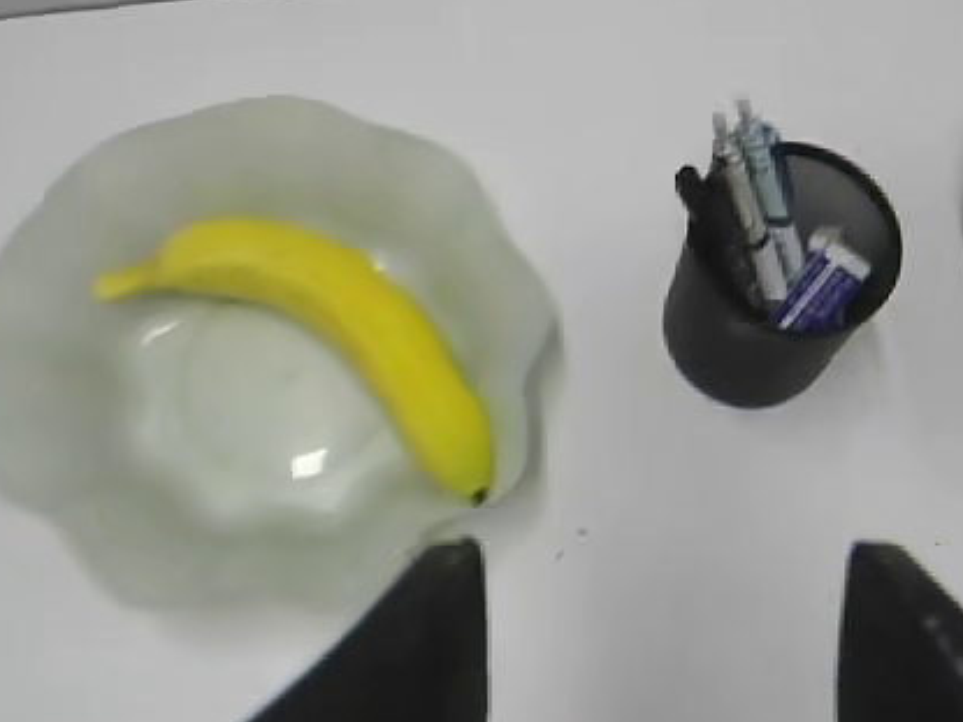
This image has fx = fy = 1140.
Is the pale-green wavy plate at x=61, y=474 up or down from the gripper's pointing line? down
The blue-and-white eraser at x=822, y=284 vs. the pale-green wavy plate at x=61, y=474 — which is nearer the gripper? blue-and-white eraser
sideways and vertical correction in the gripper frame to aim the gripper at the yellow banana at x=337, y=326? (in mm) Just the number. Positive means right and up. -129, -97
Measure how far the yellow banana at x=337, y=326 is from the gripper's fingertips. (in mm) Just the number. 373
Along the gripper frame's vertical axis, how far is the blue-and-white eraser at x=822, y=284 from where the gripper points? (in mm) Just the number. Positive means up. -73
